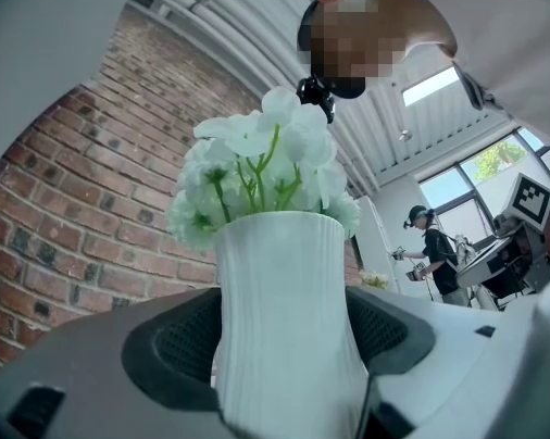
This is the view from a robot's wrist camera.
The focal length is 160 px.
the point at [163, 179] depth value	46 cm
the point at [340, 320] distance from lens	7 cm
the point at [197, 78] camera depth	72 cm
